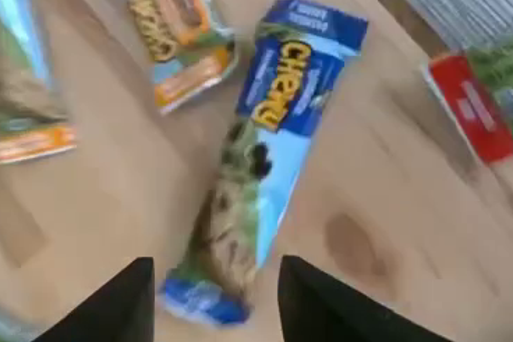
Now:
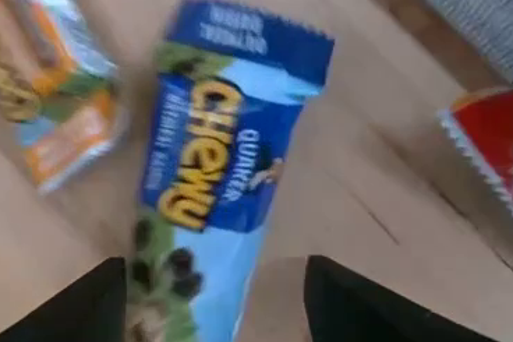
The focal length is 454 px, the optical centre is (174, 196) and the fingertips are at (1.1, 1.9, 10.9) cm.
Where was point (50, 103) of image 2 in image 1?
[185, 52]
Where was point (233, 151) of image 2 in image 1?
[303, 81]
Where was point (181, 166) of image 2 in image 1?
[270, 90]
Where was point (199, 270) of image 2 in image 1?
[270, 159]
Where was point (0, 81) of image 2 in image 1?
[157, 35]
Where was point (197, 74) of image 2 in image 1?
[285, 39]
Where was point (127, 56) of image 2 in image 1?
[238, 31]
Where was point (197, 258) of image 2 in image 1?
[269, 151]
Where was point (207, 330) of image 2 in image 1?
[265, 207]
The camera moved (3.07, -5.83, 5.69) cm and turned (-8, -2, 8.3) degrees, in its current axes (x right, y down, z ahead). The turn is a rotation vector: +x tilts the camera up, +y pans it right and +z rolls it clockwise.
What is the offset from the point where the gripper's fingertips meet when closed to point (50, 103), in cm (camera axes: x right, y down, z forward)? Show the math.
In image 1: (185, 52)
Lens distortion: small
With the camera's turn undone = (185, 52) rotated by (8, 2, -8.3) degrees = (175, -23)
Parallax in y = -23 - 103 = -126 px
Pixels from centre = -23 - 196 = -219 px
Depth = (focal length · move down - pixels from centre · move ahead) / parallax = (454 · (-5.83) - (-219) · 5.69) / (-126) = (-2646.82 - (-1246.11)) / (-126) = -1400.71 / (-126) = 11.1 cm
Right of the camera = (x - centre x) · depth / focal length = (50 - 174) · 11.1 / 454 = -3.0 cm
Down from the camera = (y - centre y) · depth / focal length = (103 - 196) · 11.1 / 454 = -2.3 cm
Offset = (right, down, depth) - fingertips = (-3.0, -2.3, 11.1) - (1.1, 1.9, 10.9) = (-4.1, -4.2, 0.2) cm
Between the fingers? no
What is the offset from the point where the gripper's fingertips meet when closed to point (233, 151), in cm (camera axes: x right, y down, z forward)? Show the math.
In image 1: (303, 81)
Lens distortion: small
With the camera's turn undone = (303, 81) rotated by (8, 2, -8.3) degrees = (303, -11)
Parallax in y = -11 - 151 = -162 px
Pixels from centre = -11 - 196 = -207 px
Depth = (focal length · move down - pixels from centre · move ahead) / parallax = (454 · (-5.83) - (-207) · 5.69) / (-162) = (-2646.82 - (-1177.83)) / (-162) = -1468.99 / (-162) = 9.1 cm
Right of the camera = (x - centre x) · depth / focal length = (233 - 174) · 9.1 / 454 = 1.2 cm
Down from the camera = (y - centre y) · depth / focal length = (151 - 196) · 9.1 / 454 = -0.9 cm
Offset = (right, down, depth) - fingertips = (1.2, -0.9, 9.1) - (1.1, 1.9, 10.9) = (0.1, -2.8, -1.8) cm
Between the fingers? no
